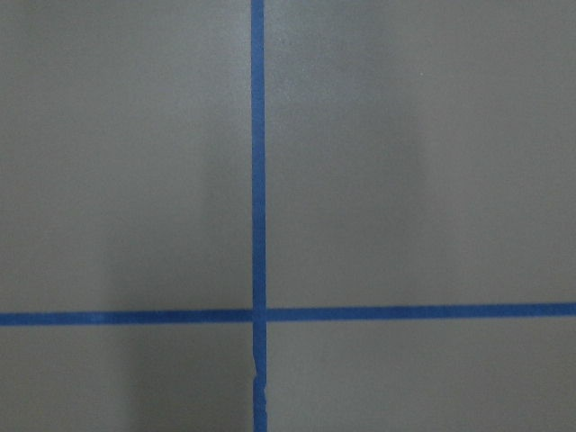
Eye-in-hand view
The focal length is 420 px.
Prompt: Q: distance between the spot at pixel [513, 58] and the spot at pixel [40, 93]? Answer in cm.
Response: approximately 36.8 centimeters

Prompt: How far into the scene is the spot at pixel [70, 167], counting from the camera? Answer in cm.
Response: approximately 32.0 centimeters

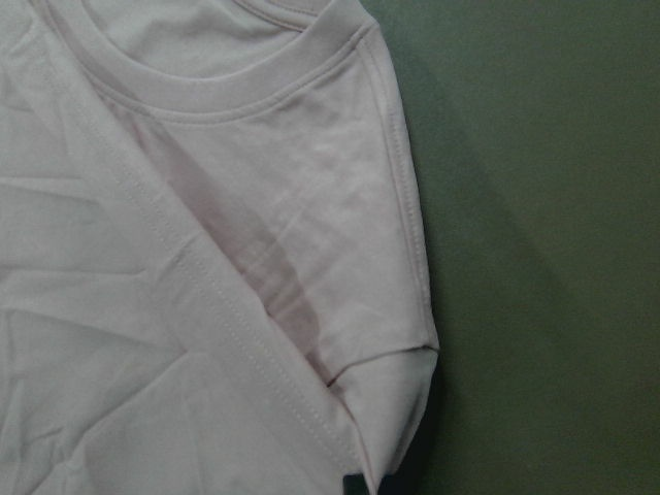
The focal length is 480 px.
Prompt: Q: distance between the spot at pixel [147, 90] and the spot at pixel [197, 319]? Answer in cm.
Response: approximately 10.5 centimeters

Prompt: How far into the scene is the spot at pixel [134, 216], counting from the camera? Answer in cm.
Response: approximately 20.8 centimeters

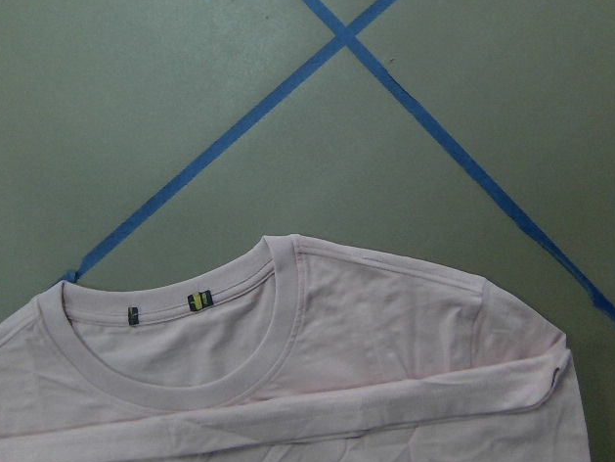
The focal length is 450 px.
Prompt: Q: distance between the spot at pixel [346, 301] and the spot at pixel [447, 238]? Answer in cm.
Response: approximately 8.2 centimeters

Prompt: How far into the scene is the spot at pixel [304, 403], counting from the camera? Answer in cm.
Response: approximately 30.8 centimeters

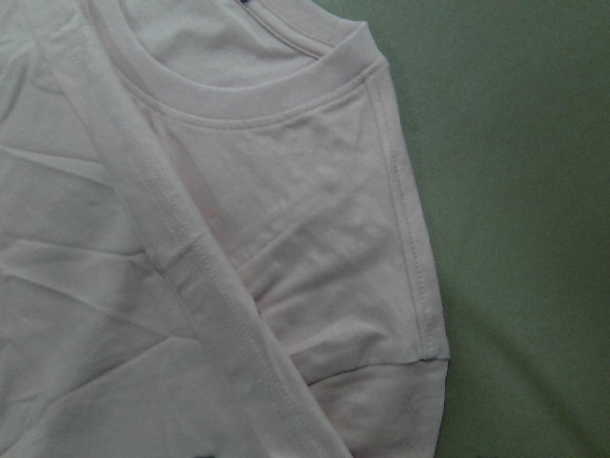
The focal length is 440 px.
Prompt: Q: distance between the spot at pixel [477, 416] and the spot at pixel [86, 270]? Answer in cm.
Response: approximately 18.3 centimeters

Prompt: How far into the scene is the spot at pixel [239, 217], counting from the camera? Answer in cm.
Response: approximately 20.0 centimeters

